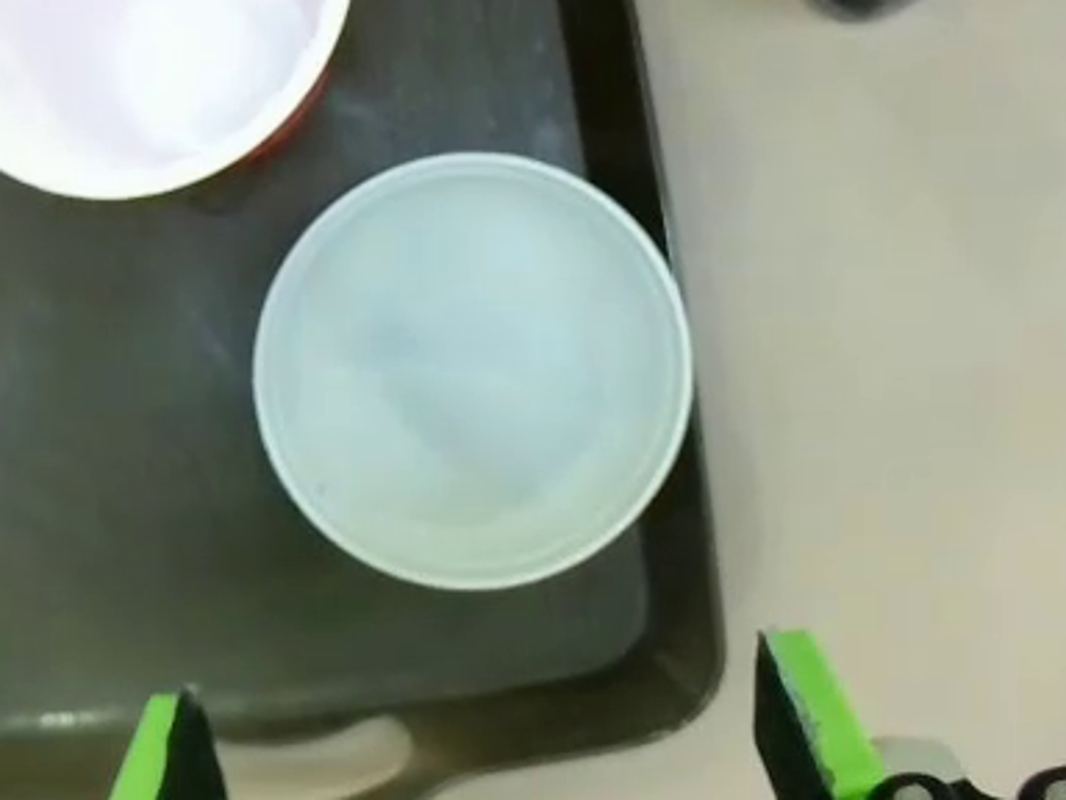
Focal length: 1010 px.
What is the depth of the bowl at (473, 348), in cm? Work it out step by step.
Real span ≈ 12.2 cm
Edges: (471, 154), (471, 587)
Span in the image = 587 − 154 = 433 px
Distance = focal length × real span ÷ span in the image = 1010 × 12.2 ÷ 433 = 28.5 cm
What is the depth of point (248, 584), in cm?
31.1
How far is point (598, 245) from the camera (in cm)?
27.6
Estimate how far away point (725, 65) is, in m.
0.315
